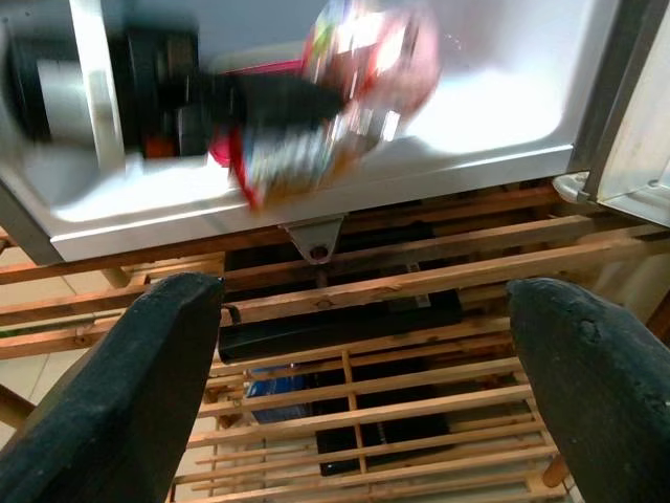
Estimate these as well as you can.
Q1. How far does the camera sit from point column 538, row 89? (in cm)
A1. It's about 29.1 cm away.

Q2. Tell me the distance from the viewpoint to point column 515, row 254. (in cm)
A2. Looks like 29.9 cm.

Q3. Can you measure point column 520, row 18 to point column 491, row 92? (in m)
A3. My estimate is 0.055 m.

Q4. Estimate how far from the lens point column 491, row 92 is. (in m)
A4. Close to 0.314 m.

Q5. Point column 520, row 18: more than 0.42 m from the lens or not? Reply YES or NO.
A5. NO

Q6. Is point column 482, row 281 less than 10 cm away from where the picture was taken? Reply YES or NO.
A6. NO

